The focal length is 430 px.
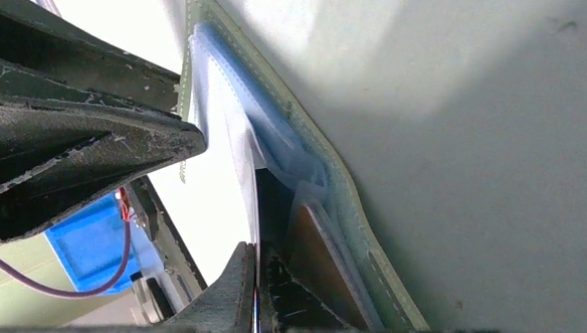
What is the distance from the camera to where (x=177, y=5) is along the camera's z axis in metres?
0.157

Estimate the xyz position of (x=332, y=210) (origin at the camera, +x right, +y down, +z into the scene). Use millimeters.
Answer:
(9, 11, 106)

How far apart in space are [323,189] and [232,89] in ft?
0.142

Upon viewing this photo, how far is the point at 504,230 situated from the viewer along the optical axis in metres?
0.074

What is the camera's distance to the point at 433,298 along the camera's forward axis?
9.5 centimetres

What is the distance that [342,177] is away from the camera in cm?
10.1

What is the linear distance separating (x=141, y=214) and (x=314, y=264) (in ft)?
1.045

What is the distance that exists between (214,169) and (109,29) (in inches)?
5.73

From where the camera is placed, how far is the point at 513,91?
0.210 ft

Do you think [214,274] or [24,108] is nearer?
[24,108]

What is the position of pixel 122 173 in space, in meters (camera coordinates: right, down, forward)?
(-0.063, 0.003, 0.153)

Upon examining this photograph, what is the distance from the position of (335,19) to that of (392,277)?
5.6 cm

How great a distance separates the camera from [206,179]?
0.204 metres

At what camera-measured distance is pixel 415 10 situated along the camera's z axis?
7.3cm

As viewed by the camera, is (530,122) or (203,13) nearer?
(530,122)

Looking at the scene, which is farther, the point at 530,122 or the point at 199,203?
the point at 199,203

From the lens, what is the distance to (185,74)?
0.165 meters

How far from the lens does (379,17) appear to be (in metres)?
0.080

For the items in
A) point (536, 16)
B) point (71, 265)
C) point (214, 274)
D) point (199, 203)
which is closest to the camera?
point (536, 16)

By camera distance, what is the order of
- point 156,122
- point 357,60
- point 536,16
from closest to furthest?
point 536,16
point 357,60
point 156,122

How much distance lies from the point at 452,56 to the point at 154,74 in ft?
0.404

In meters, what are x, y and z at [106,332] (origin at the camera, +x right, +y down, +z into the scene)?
(-0.015, 0.013, 0.032)

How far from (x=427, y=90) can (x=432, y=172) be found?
15mm
